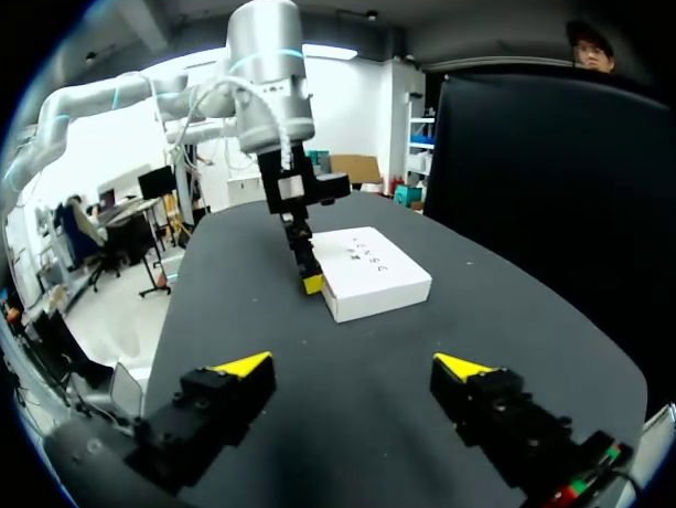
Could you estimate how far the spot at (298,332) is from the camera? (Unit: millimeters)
273
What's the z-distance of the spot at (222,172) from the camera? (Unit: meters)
2.839
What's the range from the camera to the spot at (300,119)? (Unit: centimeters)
23.3
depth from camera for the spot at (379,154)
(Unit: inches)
141.4
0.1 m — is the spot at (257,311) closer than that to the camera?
no
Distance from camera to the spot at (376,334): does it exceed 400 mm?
no
